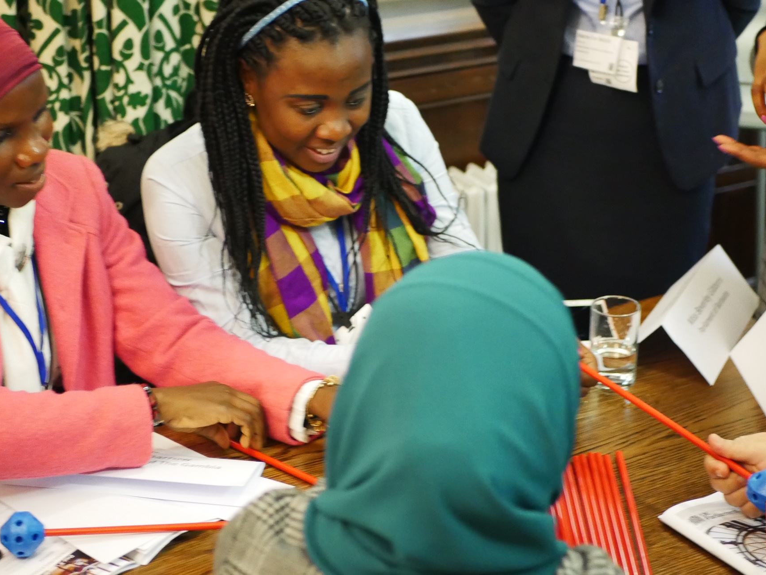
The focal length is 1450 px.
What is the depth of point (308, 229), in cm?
211.0
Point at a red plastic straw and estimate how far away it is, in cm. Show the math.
Pixel: (134, 529)
Edge pixels: (44, 533), (224, 525)
Span in pixels = √((224 − 44)² + (533 − 525)²) = 180 px
Physical span ≈ 18.7 cm
Distance = focal length × physical span ÷ span in pixels = 1450 × 18.7 ÷ 180 = 150.6 cm
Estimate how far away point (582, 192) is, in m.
2.63
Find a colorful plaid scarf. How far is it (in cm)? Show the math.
Pixel: (317, 208)
Edge pixels: (270, 313), (397, 150)
Span in pixels = √((397 − 270)² + (313 − 150)²) = 207 px
Physical span ≈ 29.5 cm
Distance = focal length × physical span ÷ span in pixels = 1450 × 29.5 ÷ 207 = 206.6 cm
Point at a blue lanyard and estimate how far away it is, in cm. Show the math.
Pixel: (24, 327)
Edge pixels: (30, 258), (46, 387)
Span in pixels = √((46 − 30)² + (387 − 258)²) = 130 px
Physical span ≈ 15.9 cm
Distance = focal length × physical span ÷ span in pixels = 1450 × 15.9 ÷ 130 = 177.3 cm
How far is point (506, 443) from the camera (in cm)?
107.9
